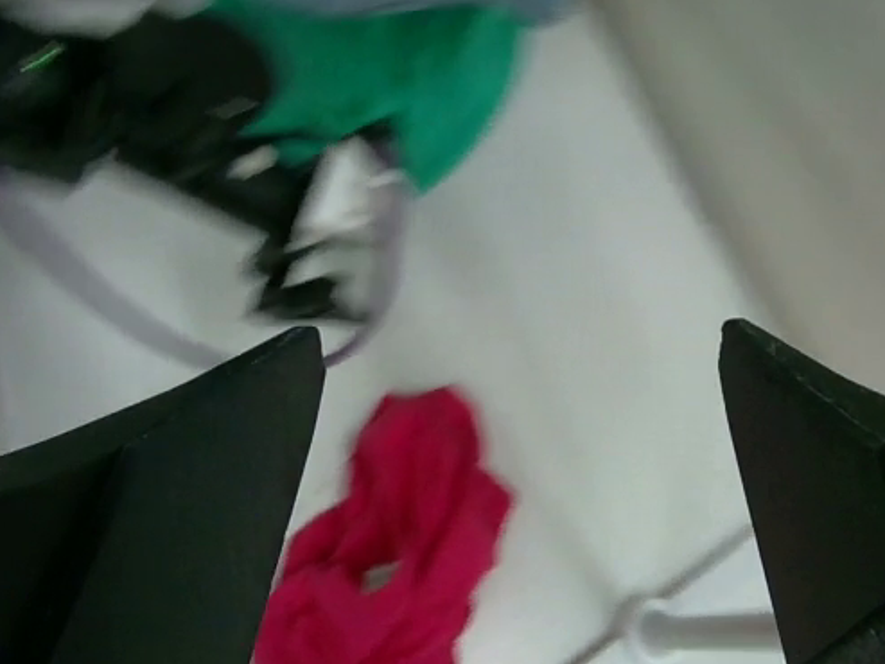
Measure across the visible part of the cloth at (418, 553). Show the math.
True size ≈ 13.6 cm
Endpoints: (320, 515), (480, 578)
Apparent size = √((480 - 320)² + (578 - 515)²) = 172 px
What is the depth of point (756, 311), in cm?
80.2
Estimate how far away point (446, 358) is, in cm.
65.2
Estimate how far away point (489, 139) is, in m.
0.77
